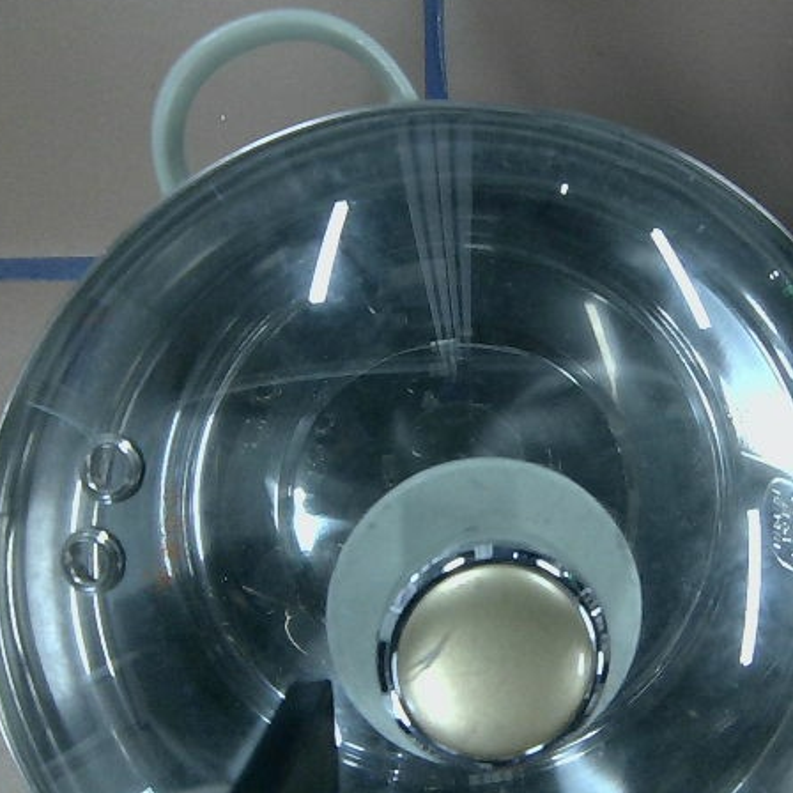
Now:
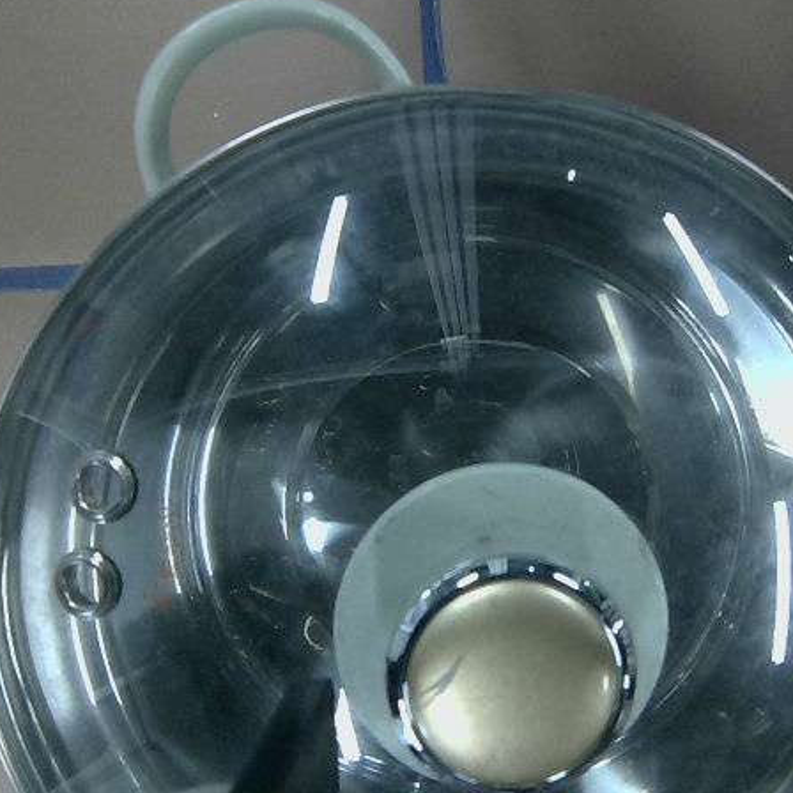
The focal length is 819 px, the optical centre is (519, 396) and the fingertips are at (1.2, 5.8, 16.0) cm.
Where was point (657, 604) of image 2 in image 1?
[632, 594]
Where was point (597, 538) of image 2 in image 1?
[578, 531]
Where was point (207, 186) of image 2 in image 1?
[217, 189]
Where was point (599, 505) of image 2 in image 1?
[580, 500]
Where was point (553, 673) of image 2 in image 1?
[533, 652]
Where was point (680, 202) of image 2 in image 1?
[667, 219]
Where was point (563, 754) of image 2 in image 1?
[539, 729]
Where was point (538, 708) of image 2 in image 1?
[518, 685]
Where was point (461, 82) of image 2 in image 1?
[462, 97]
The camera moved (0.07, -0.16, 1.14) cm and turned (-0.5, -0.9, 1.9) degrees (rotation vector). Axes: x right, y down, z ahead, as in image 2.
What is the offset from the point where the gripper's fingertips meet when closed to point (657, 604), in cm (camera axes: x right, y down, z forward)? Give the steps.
In image 1: (632, 594)
Lens distortion: small
With the camera's turn undone = (632, 594) rotated by (0.5, 0.9, -1.9) degrees = (651, 583)
Parallax in y = 583 - 604 = -21 px
Pixels from centre = 583 - 396 = 187 px
Depth = (focal length * move down - pixels from centre * move ahead) / parallax = (819 * (-0.16) - 187 * 1.14) / (-21) = (-131.04 - 213.18) / (-21) = -344.22 / (-21) = 16.4 cm
Right of the camera = (x - centre x) * depth / focal length = (657 - 519) * 16.4 / 819 = 2.8 cm
Down from the camera = (y - centre y) * depth / focal length = (604 - 396) * 16.4 / 819 = 4.2 cm
From the fingertips = (right, down, depth) - fingertips = (2.8, 4.2, 16.4) - (1.2, 5.8, 16.0) = (1.6, -1.6, 0.4) cm
Is that point where the fingertips would close? maybe
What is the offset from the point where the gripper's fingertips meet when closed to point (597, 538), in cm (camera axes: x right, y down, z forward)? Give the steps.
In image 1: (578, 531)
Lens distortion: small
With the camera's turn undone = (578, 531) rotated by (0.5, 0.9, -1.9) degrees = (595, 522)
Parallax in y = 522 - 538 = -16 px
Pixels from centre = 522 - 396 = 126 px
Depth = (focal length * move down - pixels from centre * move ahead) / parallax = (819 * (-0.16) - 126 * 1.14) / (-16) = (-131.04 - 143.64) / (-16) = -274.68 / (-16) = 17.2 cm
Right of the camera = (x - centre x) * depth / focal length = (597 - 519) * 17.2 / 819 = 1.6 cm
Down from the camera = (y - centre y) * depth / focal length = (538 - 396) * 17.2 / 819 = 3.0 cm
From the fingertips = (right, down, depth) - fingertips = (1.6, 3.0, 17.2) - (1.2, 5.8, 16.0) = (0.4, -2.8, 1.2) cm
Is that point where the fingertips would close? no
